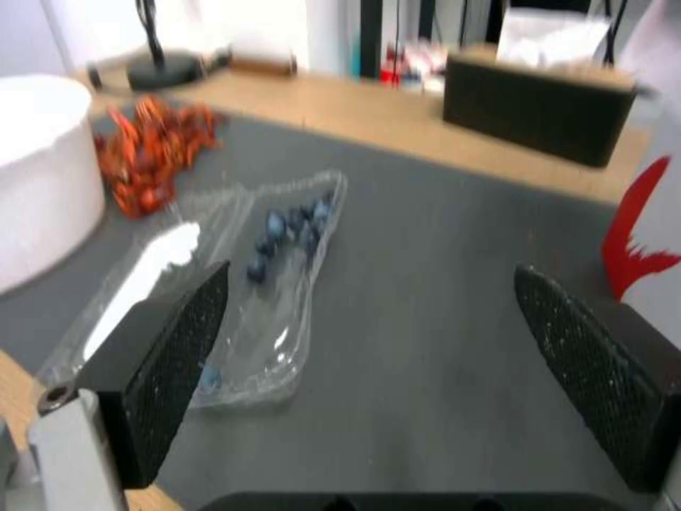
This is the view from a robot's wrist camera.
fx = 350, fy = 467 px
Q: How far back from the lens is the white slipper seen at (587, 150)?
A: The camera can't see the white slipper from here.
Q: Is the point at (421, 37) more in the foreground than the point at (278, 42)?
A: No.
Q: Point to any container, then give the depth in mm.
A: (284, 299), 300mm
